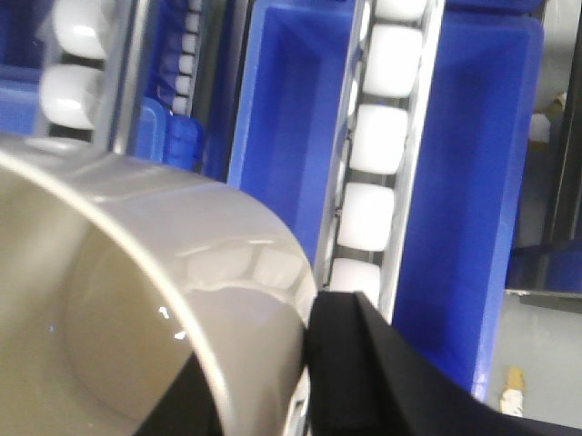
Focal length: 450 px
The distance between the lens and the surface at [80, 101] is 21.6 cm.
The depth of the surface at [259, 84] minus the depth of the surface at [256, 295] comes out to 49.8 cm.
Along the camera's viewing axis, the surface at [352, 322] is 10.4 cm out.
Of the surface at [136, 393] and the surface at [415, 139], the more remote from the camera is the surface at [415, 139].
The surface at [35, 184] appears at a camera distance of 14.3 cm.
